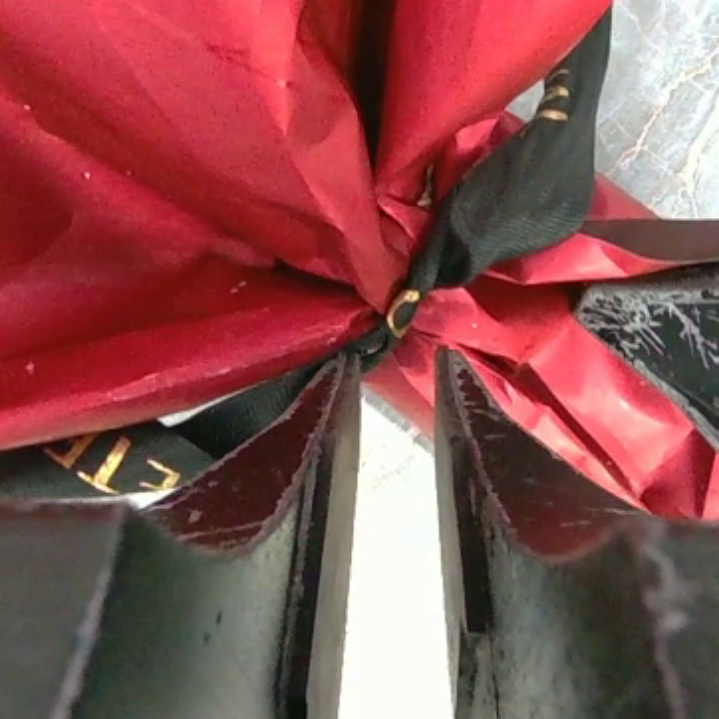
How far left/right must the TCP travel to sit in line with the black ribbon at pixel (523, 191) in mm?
22 millimetres to the right.
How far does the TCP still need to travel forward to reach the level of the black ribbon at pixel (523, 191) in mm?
17 millimetres.
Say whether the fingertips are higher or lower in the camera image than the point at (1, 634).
Higher.
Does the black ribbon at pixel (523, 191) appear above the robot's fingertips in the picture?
Yes.
